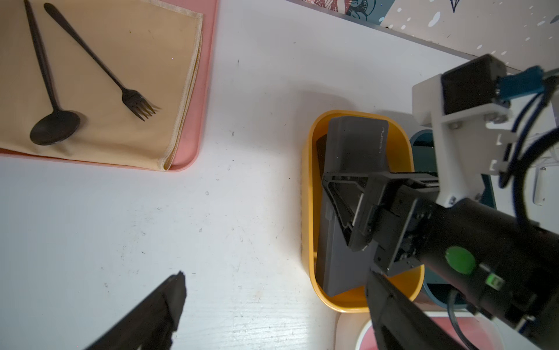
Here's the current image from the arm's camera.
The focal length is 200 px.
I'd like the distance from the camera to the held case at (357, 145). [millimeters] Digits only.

210

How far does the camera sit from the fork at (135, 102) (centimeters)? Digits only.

27.2

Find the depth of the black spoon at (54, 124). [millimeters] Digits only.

240

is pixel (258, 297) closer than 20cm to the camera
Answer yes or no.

no

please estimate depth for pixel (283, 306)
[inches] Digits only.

10.9

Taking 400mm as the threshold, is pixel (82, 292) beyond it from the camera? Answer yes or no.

no

